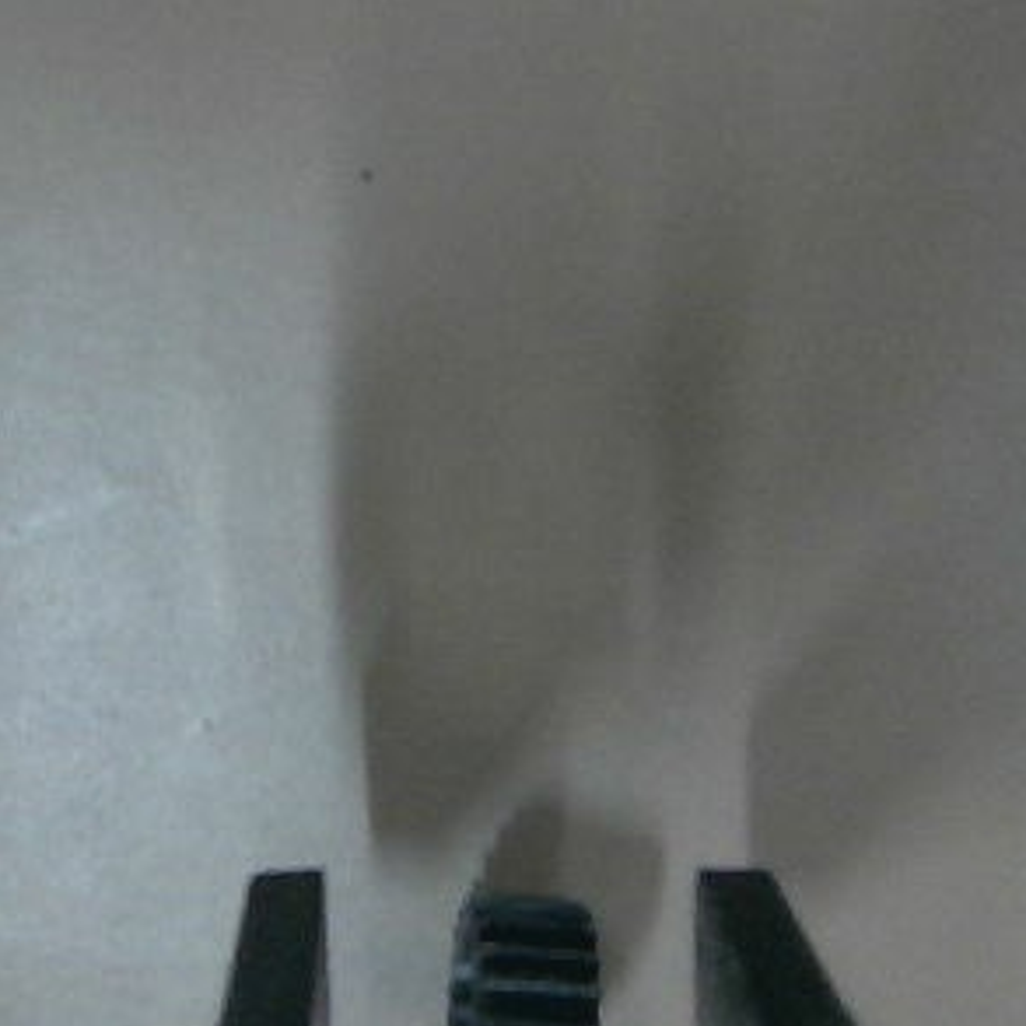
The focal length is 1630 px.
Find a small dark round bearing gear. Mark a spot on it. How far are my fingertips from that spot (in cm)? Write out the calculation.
Where the fingertips would meet: at (508, 968), depth ~ 16.0 cm
Small dark round bearing gear: at (527, 950), depth ~ 16.6 cm
Forward = object depth - fingertip depth = 16.6 - 16.0 = 0.6 cm
Right of the fingertips ~ 0.2 cm
Down from the fingertips ~ 0.0 cm
Total distance = sqrt(forward**2 + right**2 + down**2) = sqrt(0.6**2 + 0.2**2 + 0.0**2) = 0.6 cm
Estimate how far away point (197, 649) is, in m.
0.17
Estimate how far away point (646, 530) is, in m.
0.16
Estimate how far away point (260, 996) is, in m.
0.13
